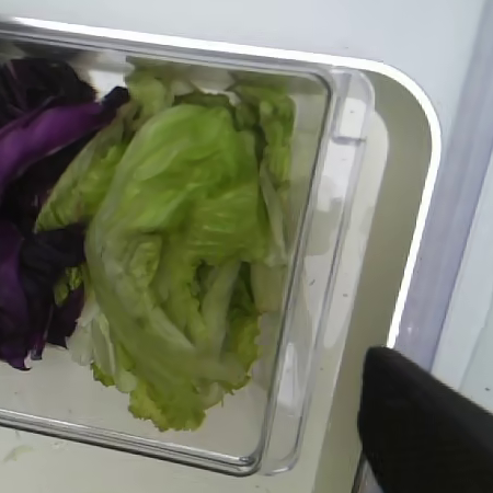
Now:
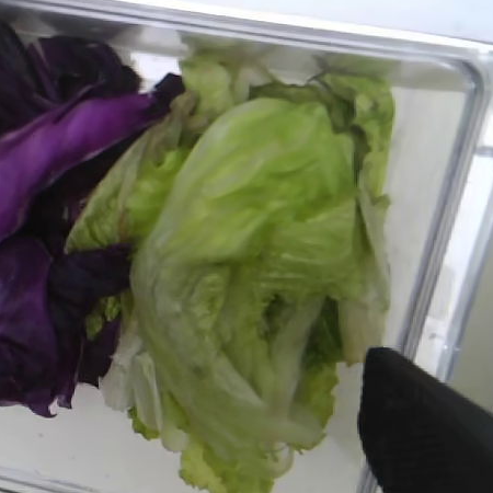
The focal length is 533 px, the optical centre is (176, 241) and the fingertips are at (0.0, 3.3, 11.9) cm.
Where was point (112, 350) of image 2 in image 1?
[77, 315]
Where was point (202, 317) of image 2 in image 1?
[141, 277]
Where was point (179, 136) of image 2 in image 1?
[121, 135]
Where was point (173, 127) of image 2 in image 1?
[117, 128]
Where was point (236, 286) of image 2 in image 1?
[168, 252]
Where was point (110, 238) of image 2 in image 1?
[70, 219]
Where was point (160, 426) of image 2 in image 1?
[113, 372]
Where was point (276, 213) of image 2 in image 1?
[193, 192]
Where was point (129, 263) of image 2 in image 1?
[83, 237]
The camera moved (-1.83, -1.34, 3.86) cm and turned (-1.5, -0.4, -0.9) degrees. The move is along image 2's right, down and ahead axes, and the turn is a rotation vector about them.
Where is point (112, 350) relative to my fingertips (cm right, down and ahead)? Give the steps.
Match in image 1: (77, 315)
Lens distortion: small
Corrected for the turn = (77, 315) rotated by (1.5, 0.4, 0.9) degrees = (80, 299)
Disparity in y = 299 - 350 = -51 px
Pixels from centre = 299 - 241 = 58 px
Depth = (focal length · move down - pixels from centre · move ahead) / disparity = (533 · (-1.34) - 58 · 3.86) / (-51) = (-714.22 - 223.88) / (-51) = -938.1 / (-51) = 18.4 cm
Right of the camera = (x - centre x) · depth / focal length = (112 - 176) · 18.4 / 533 = -2.2 cm
Down from the camera = (y - centre y) · depth / focal length = (350 - 241) · 18.4 / 533 = 3.8 cm
From the fingertips = (right, down, depth) - fingertips = (-2.2, 3.8, 18.4) - (0.0, 3.3, 11.9) = (-2.2, 0.5, 6.5) cm
Between the fingers? no
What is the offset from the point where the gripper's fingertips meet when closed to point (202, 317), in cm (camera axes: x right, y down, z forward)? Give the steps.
Match in image 1: (141, 277)
Lens distortion: small
Corrected for the turn = (141, 277) rotated by (1.5, 0.4, 0.9) degrees = (144, 262)
Disparity in x = 144 - 202 = -58 px
Pixels from centre = 144 - 176 = -32 px
Depth = (focal length · move right - pixels from centre · move ahead) / disparity = (533 · (-1.83) - (-32) · 3.86) / (-58) = (-975.39 - (-123.52)) / (-58) = -851.87 / (-58) = 14.7 cm
Right of the camera = (x - centre x) · depth / focal length = (202 - 176) · 14.7 / 533 = 0.7 cm
Down from the camera = (y - centre y) · depth / focal length = (317 - 241) · 14.7 / 533 = 2.1 cm
From the fingertips = (right, down, depth) - fingertips = (0.7, 2.1, 14.7) - (0.0, 3.3, 11.9) = (0.7, -1.2, 2.8) cm
Between the fingers? no
